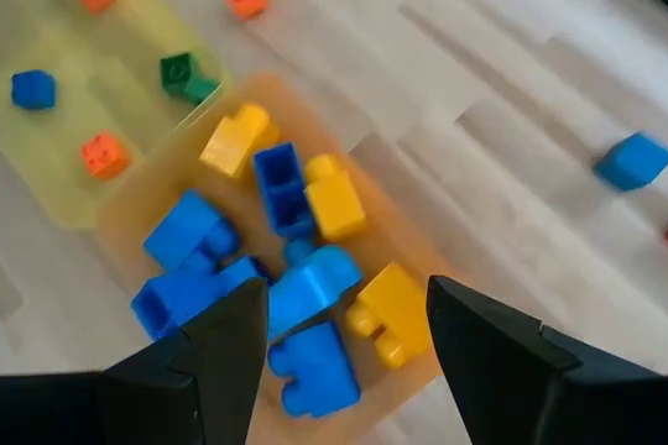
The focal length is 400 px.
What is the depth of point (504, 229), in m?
0.326
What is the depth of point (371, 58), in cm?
36.4
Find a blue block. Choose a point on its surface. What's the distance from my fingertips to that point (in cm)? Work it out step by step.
Where the fingertips would meet: at (354, 292), depth ~ 10.9 cm
Blue block: at (631, 161), depth ~ 28.8 cm
Ahead = object depth - fingertip depth = 28.8 - 10.9 = 17.9 cm
Right of the fingertips ~ 21.8 cm
Down from the fingertips ~ -6.4 cm
Total distance = sqrt(ahead**2 + right**2 + down**2) = sqrt(17.9**2 + 21.8**2 + (-6.4)**2) = 28.9 cm
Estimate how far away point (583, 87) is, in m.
0.330
